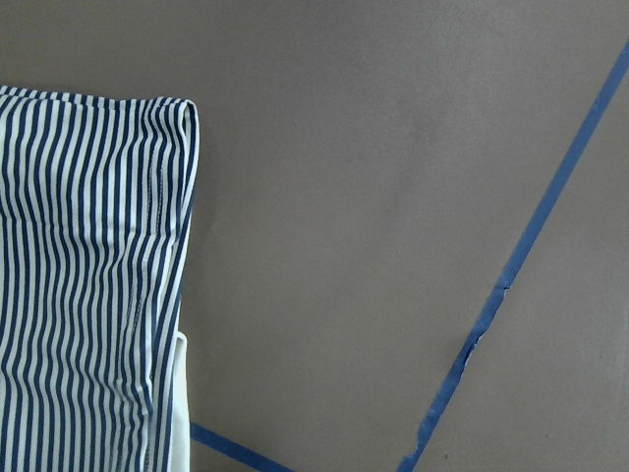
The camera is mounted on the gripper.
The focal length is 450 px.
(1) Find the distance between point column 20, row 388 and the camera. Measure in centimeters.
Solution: From where the picture was taken, point column 20, row 388 is about 27 centimeters away.
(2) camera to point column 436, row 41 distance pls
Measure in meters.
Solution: Point column 436, row 41 sits 0.30 meters from the camera.
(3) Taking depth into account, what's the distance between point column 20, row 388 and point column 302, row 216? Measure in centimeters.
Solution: The real-world distance between point column 20, row 388 and point column 302, row 216 is approximately 20 centimeters.
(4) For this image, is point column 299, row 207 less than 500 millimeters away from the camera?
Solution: yes
